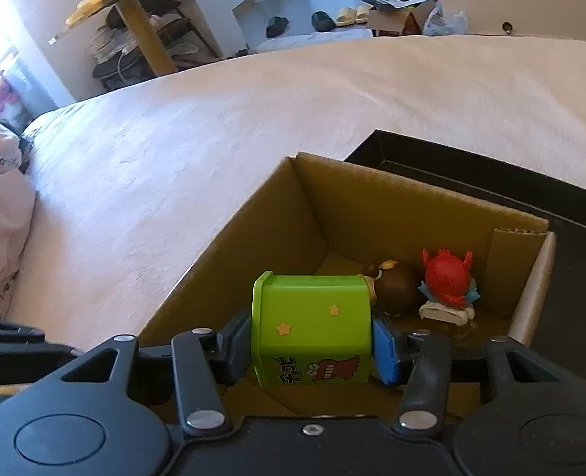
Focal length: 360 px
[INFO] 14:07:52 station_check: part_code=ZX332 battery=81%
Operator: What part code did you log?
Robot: The part code I logged is ZX332.
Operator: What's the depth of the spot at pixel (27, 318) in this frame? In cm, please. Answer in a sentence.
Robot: Seen from the camera, the spot at pixel (27, 318) lies at a depth of 34.9 cm.
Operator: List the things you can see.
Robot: Cardboard box, green object, red figurine, brown object, black box, gripper, shoes
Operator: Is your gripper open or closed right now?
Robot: Closed around an object
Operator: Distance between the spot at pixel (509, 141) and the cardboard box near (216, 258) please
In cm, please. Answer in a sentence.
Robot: The Euclidean distance from the spot at pixel (509, 141) to the cardboard box near (216, 258) measures 25.6 cm.
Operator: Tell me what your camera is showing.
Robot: My gripper is holding a bright green object over an open cardboard box that has a few small toy-like items inside.
